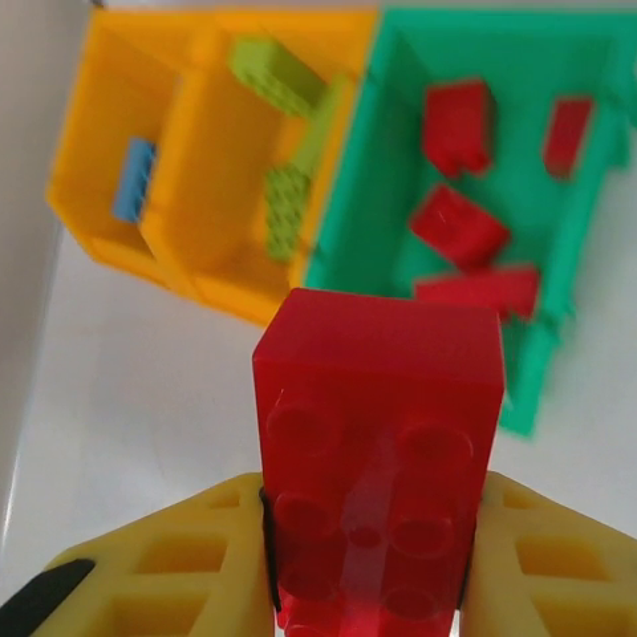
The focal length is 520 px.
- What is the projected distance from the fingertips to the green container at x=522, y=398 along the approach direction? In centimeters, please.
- about 11.9 cm
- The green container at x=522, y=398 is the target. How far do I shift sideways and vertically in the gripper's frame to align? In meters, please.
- right 0.068 m, then down 0.061 m
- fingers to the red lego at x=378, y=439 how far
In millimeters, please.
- about 32 mm
